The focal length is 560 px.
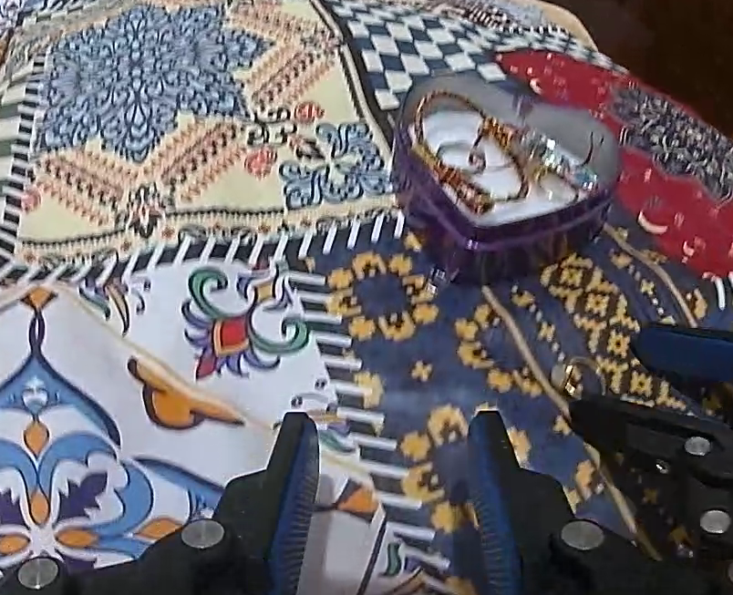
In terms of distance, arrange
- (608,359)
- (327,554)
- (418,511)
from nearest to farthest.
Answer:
(327,554) → (418,511) → (608,359)

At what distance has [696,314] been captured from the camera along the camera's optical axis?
7.74 inches

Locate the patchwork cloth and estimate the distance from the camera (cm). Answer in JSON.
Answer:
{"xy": [75, 247], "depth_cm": 19.7}

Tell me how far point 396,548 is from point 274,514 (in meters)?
0.070

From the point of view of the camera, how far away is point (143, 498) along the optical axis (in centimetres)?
13.2

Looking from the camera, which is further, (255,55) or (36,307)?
(255,55)

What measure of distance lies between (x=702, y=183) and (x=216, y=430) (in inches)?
10.30

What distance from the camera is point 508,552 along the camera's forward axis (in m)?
0.080

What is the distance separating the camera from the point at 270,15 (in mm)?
297

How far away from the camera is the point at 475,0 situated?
0.493 m

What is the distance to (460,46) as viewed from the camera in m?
0.319

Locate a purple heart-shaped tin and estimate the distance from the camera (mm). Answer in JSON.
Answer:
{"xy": [507, 225], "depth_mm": 193}

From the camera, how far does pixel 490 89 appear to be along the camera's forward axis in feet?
0.798

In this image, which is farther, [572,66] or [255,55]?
[572,66]

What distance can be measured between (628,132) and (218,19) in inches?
9.47

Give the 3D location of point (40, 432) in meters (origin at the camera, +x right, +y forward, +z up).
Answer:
(-0.091, 0.133, -0.037)

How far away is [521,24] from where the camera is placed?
1.442 feet

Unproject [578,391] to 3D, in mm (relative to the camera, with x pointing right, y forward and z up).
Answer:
(73, 183, -33)

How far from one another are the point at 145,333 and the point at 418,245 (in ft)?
0.367
